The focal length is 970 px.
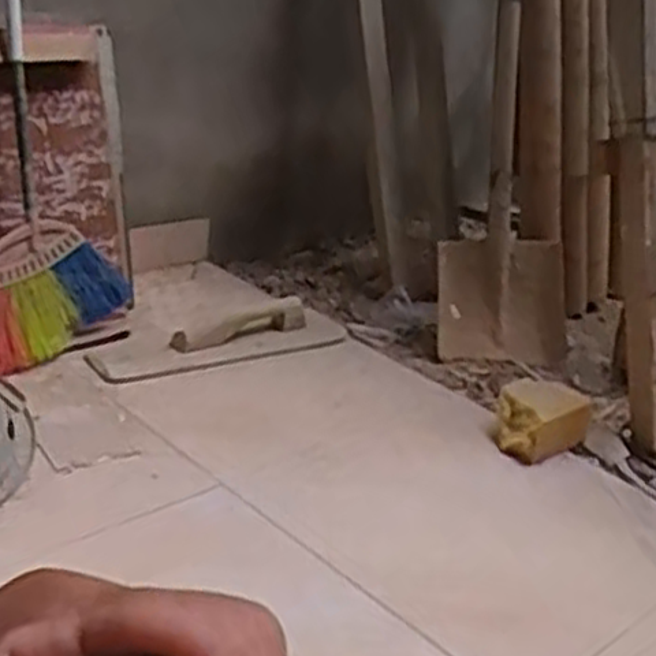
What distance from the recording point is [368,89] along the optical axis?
226.0cm

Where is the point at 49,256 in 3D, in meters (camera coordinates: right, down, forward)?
(-0.449, -0.116, 1.561)

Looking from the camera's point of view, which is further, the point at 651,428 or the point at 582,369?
the point at 582,369

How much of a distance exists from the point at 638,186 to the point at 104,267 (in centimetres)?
87.0

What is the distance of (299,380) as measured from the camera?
5.202 ft

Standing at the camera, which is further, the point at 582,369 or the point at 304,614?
the point at 582,369

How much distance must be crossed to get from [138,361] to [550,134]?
924mm

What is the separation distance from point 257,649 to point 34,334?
1.399 m

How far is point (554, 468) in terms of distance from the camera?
1.429 m

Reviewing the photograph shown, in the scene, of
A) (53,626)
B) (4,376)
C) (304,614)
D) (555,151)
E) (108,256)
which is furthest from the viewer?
(555,151)

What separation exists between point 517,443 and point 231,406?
0.430 meters

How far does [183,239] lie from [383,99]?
0.671 meters

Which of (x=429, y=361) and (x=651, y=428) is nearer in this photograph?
(x=651, y=428)

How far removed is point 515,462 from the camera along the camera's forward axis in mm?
1424

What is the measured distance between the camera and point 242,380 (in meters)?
1.570

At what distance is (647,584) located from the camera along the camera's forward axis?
1.198 m

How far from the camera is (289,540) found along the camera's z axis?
118.1 cm

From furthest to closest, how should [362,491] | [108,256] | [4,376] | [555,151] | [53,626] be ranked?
1. [555,151]
2. [108,256]
3. [4,376]
4. [362,491]
5. [53,626]

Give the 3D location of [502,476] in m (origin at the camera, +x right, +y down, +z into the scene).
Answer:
(0.249, 0.211, 1.392)

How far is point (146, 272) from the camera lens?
1.906 meters

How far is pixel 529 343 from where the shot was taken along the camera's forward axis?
177.8 centimetres

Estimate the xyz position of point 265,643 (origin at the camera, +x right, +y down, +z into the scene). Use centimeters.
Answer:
(-1.1, 5.6, 17.5)

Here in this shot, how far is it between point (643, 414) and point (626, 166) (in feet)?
1.275
